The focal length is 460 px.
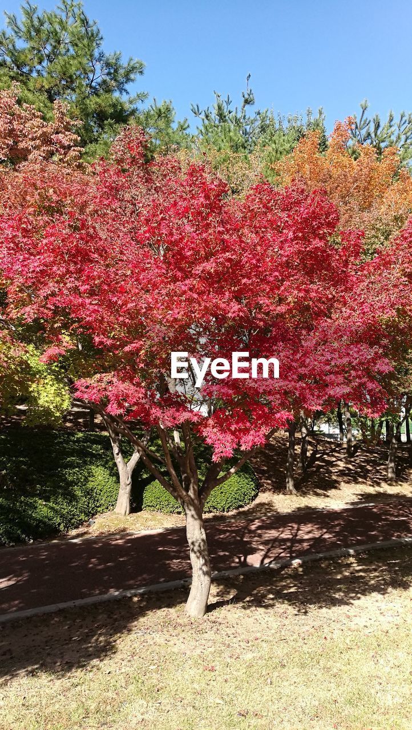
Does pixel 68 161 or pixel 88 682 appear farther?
pixel 68 161

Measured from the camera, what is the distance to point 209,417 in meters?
7.06

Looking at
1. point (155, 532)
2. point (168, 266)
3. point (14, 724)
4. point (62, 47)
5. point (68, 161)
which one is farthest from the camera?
point (62, 47)

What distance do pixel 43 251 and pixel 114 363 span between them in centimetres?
217

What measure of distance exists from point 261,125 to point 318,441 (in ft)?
62.0

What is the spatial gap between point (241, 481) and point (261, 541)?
3823mm

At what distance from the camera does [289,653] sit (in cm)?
655

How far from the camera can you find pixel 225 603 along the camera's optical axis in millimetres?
8375

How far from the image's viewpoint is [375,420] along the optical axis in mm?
23094

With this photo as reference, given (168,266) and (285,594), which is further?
(285,594)

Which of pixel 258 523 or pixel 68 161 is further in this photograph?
pixel 68 161

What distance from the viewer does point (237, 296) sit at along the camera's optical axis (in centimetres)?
730

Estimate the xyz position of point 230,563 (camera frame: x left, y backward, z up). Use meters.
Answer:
(-0.56, -10.30, -4.48)

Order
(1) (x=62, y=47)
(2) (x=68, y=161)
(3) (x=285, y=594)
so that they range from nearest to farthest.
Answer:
(3) (x=285, y=594) < (2) (x=68, y=161) < (1) (x=62, y=47)

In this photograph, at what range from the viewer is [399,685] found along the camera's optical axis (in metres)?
5.74

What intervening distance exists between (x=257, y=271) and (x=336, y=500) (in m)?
12.9

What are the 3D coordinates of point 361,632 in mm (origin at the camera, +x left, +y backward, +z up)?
(-2470, -7234, -4246)

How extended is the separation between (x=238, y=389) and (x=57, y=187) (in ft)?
23.7

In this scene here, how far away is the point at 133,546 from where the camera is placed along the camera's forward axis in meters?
11.3

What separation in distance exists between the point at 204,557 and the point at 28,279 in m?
5.59

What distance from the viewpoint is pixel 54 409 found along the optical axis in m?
10.8

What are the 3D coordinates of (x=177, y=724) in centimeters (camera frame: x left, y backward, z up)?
(32, -509, -401)

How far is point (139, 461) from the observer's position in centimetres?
1447
